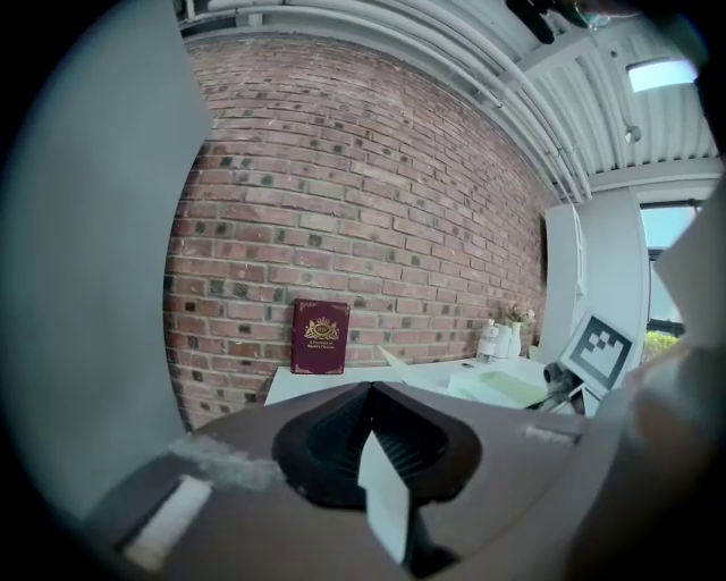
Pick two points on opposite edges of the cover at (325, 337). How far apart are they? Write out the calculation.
Actual size ≈ 15.2 cm
Opposite edges: (293, 336), (346, 339)
Size in the image = √((346 - 293)² + (339 - 336)²) = 53 px
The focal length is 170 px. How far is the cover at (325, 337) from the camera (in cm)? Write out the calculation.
Distance from the camera = focal length × actual size / size in the image = 170 × 15.2 / 53 = 48.8 cm
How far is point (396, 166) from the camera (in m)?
0.562
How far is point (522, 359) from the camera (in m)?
0.713
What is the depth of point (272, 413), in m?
0.062
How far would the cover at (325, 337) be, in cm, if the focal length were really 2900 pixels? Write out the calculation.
Distance from the camera = focal length × actual size / size in the image = 2900 × 15.2 / 53 = 831.7 cm
